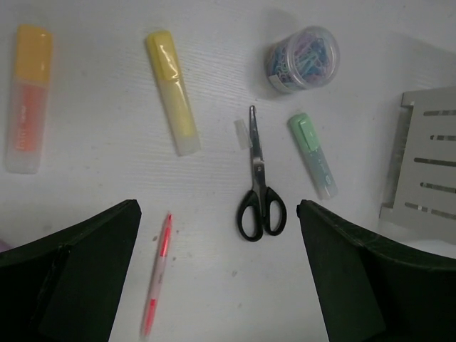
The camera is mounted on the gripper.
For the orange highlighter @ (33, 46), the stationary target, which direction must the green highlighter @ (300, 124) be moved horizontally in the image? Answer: left
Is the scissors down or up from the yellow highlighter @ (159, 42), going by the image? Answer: down
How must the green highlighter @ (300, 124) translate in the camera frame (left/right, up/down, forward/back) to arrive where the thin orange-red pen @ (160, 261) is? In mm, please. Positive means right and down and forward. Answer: -155, +151, -24
